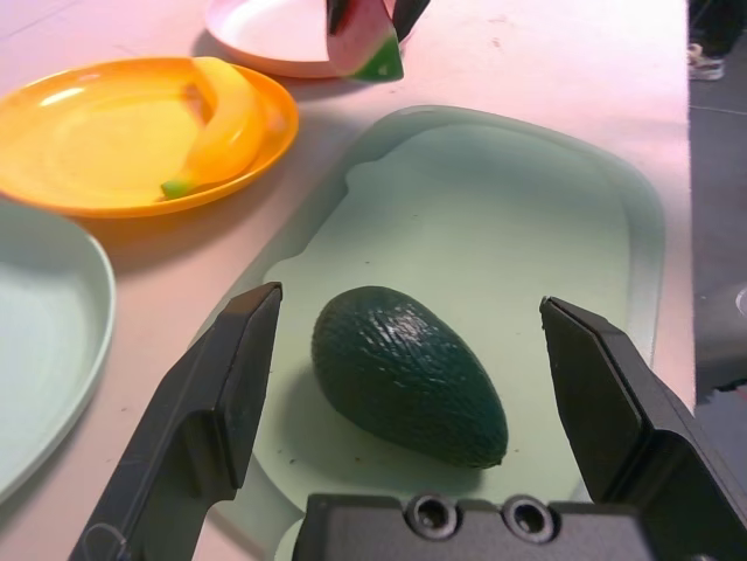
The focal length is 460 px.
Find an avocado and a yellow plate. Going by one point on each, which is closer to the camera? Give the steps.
Avocado: at (395, 368), depth ≈ 16.2 cm
Yellow plate: at (95, 134), depth ≈ 33.3 cm
Comparison: 16.2 < 33.3
Closer to the camera: avocado
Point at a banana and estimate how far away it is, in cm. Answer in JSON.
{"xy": [231, 137], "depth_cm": 29.3}
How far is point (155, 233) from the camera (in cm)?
28.4
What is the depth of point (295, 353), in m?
0.228
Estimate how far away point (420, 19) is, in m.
0.469
